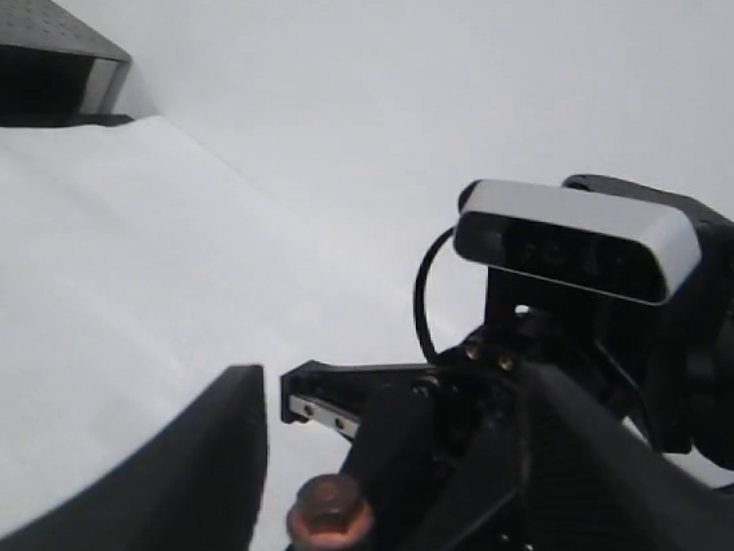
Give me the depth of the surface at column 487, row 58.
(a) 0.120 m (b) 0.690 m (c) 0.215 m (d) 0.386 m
(b) 0.690 m

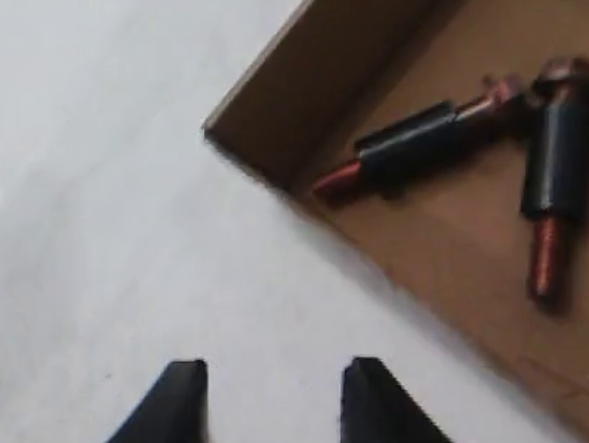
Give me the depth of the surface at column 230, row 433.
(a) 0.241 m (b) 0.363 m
(a) 0.241 m

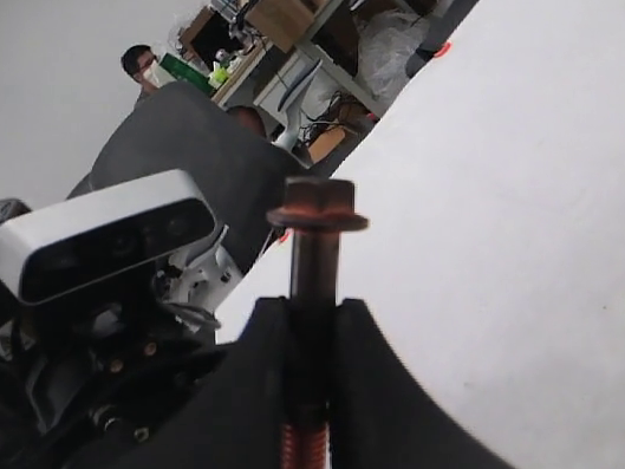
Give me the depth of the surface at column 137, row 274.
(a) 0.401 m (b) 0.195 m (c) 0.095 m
(b) 0.195 m

